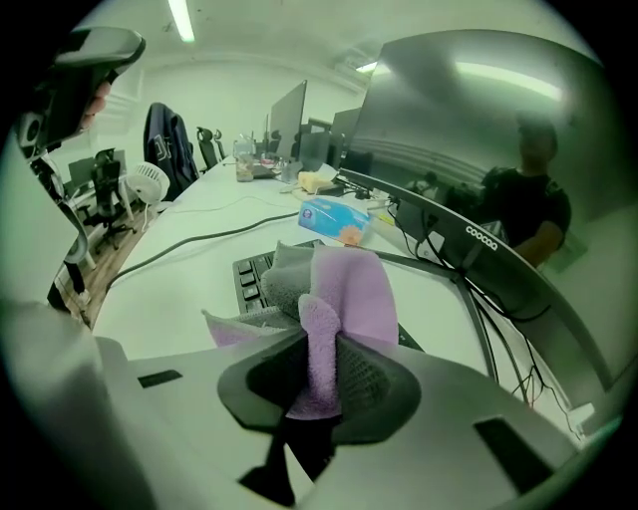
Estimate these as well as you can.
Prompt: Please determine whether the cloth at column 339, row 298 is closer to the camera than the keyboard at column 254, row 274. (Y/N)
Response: Y

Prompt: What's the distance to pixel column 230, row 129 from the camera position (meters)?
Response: 2.327 m

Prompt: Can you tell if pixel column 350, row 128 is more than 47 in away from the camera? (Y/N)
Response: N

